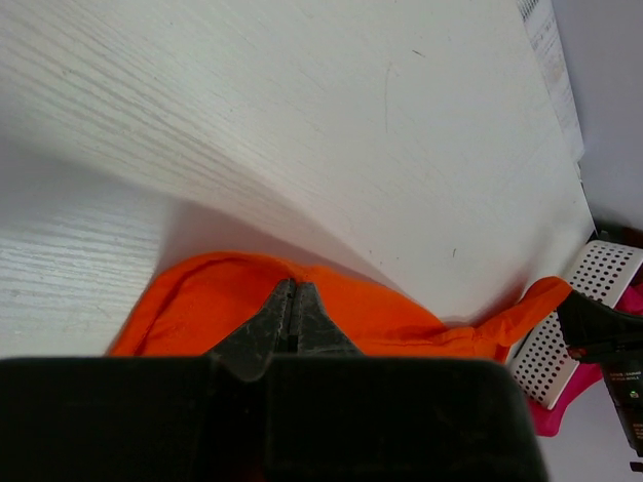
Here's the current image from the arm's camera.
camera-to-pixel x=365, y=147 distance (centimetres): 24.0
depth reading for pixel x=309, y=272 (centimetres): 24.4
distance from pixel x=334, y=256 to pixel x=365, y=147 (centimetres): 7.2
